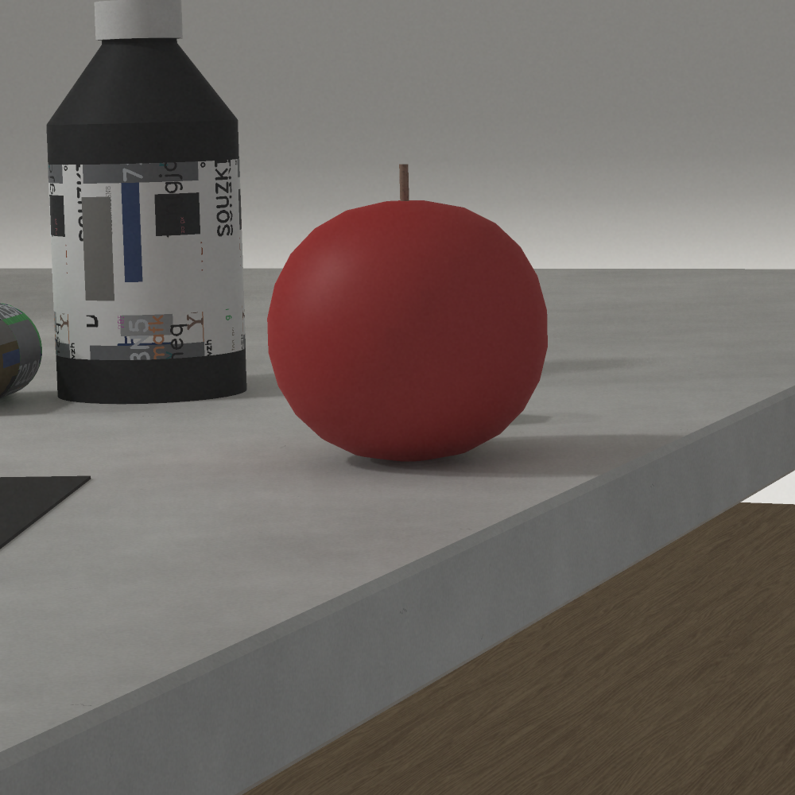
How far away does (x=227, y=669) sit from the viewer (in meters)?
0.472

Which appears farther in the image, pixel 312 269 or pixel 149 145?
pixel 149 145

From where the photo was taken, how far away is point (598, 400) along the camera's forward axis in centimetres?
84.6

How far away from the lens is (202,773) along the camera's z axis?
0.463m

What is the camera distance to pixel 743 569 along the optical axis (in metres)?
4.380

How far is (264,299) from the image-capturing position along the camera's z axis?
132.1cm

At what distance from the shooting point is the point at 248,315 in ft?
4.015

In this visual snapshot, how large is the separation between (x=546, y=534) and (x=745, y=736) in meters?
2.673

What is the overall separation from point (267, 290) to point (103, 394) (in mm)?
514

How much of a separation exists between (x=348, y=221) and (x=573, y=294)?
23.98 inches

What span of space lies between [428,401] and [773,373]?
0.263m

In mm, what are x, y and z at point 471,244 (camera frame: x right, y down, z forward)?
(20, -41, 688)

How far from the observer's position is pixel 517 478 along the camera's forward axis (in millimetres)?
677

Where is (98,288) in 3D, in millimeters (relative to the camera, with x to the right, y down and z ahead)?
(-101, -37, 868)

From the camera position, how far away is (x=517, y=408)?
0.703m

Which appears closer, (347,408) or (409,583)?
(409,583)

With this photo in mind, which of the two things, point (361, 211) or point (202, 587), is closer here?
point (202, 587)
